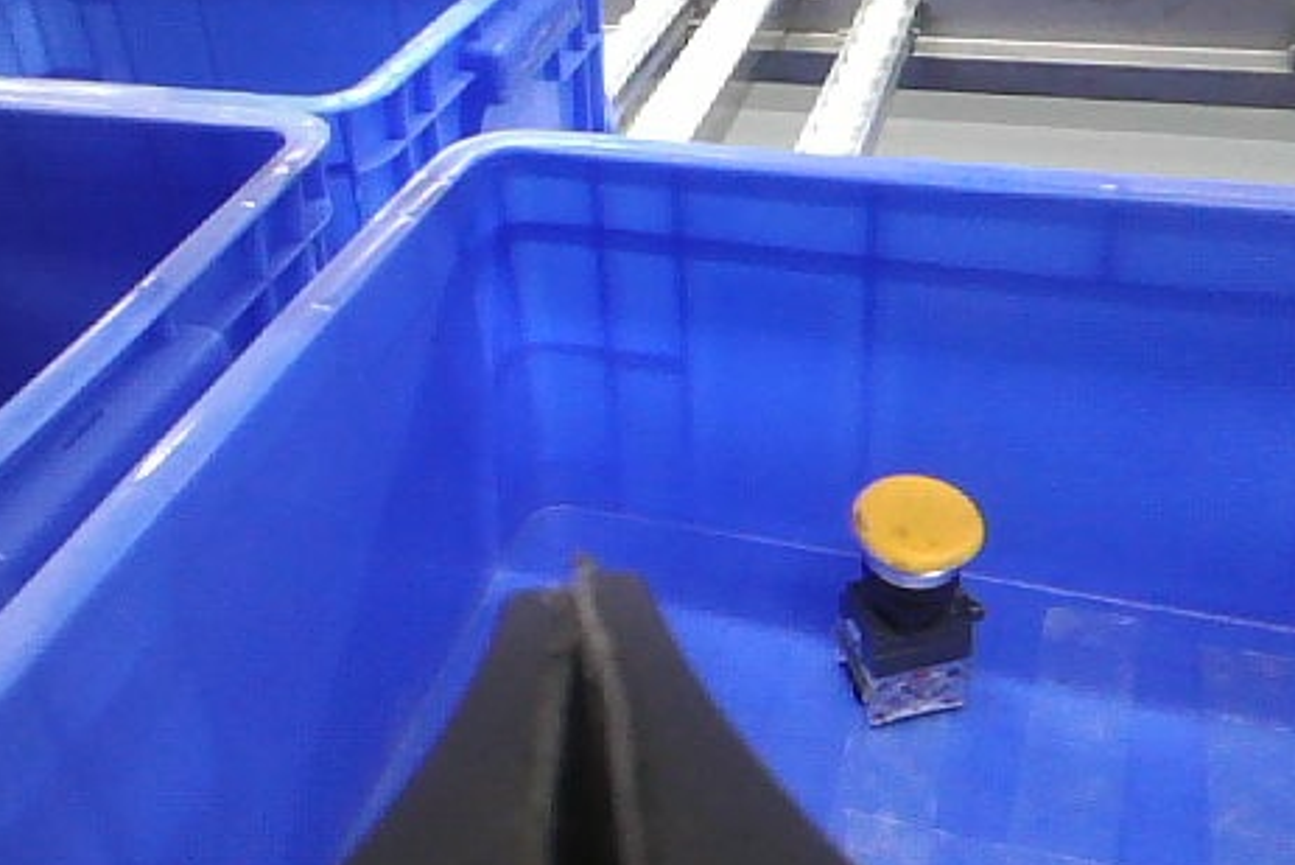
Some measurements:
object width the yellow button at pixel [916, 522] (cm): 4
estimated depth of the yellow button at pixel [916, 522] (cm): 40
